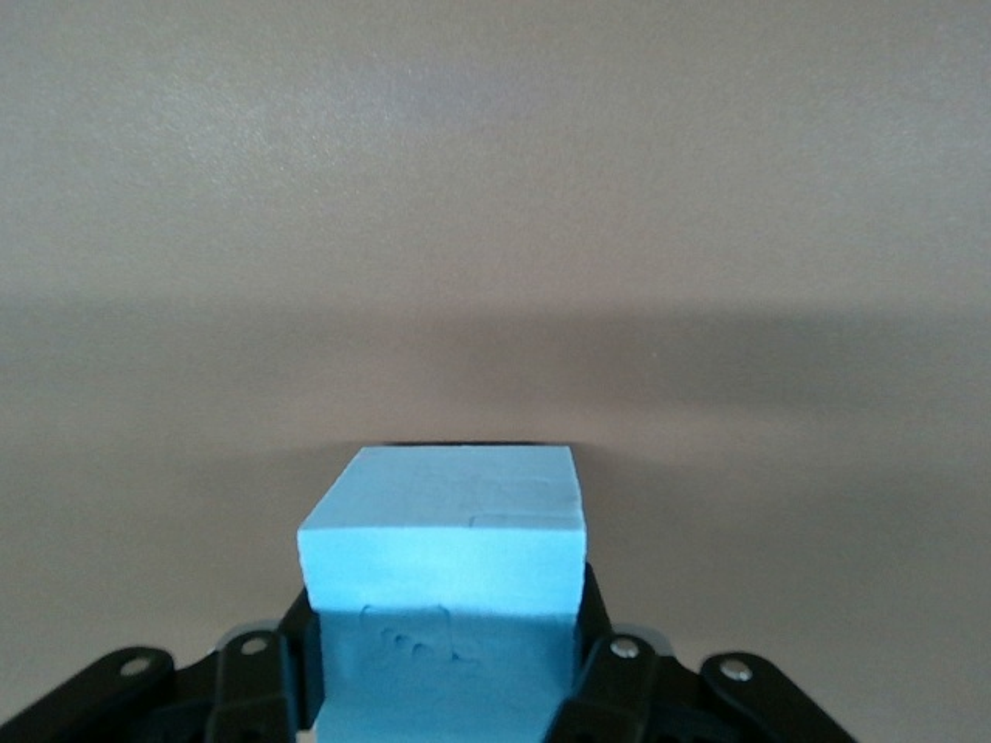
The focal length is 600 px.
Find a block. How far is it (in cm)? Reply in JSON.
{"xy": [442, 553], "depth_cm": 12.5}
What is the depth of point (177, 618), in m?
0.204
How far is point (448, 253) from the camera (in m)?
0.173
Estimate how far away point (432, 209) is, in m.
0.171
